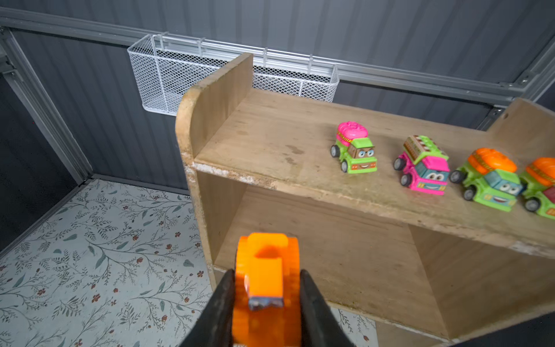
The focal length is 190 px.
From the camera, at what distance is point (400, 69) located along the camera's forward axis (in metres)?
0.41

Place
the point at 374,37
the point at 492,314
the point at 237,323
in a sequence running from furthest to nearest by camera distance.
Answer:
the point at 374,37, the point at 492,314, the point at 237,323

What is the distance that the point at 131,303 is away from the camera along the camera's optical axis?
18.06 inches

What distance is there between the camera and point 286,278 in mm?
80

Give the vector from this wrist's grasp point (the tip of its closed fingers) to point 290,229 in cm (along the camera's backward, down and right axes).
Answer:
(-29.7, 6.5, 4.6)

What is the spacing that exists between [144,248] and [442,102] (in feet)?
2.73

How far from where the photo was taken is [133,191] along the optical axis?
69.3 centimetres

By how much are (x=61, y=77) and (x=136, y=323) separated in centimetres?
63.7

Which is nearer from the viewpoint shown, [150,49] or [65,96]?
[150,49]

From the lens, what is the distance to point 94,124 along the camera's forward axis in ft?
2.05

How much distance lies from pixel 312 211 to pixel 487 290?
0.868 feet

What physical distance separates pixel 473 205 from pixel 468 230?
3.0 centimetres

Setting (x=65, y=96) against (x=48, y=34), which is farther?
(x=65, y=96)

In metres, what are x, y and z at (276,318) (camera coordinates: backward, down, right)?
(-0.074, 0.054, 0.003)

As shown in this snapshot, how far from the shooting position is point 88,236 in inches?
22.20

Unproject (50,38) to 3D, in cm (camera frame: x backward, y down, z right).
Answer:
(-48.1, -30.2, -53.7)

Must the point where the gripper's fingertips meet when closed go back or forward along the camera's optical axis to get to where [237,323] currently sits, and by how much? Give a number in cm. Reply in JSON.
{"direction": "back", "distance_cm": 2.0}

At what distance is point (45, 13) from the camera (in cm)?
44.3

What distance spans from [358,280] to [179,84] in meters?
0.46

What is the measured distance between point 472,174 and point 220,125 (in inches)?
10.36

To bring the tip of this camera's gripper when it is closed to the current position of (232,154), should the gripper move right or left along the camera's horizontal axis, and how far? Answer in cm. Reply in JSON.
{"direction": "left", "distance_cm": 3.5}

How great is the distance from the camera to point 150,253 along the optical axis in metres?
0.55

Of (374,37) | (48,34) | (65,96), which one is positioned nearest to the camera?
(374,37)

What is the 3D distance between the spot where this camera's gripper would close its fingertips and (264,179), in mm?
100

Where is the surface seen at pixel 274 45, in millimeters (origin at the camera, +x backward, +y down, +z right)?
(-419, -248, 15)

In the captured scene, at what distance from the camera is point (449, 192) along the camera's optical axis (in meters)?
0.19
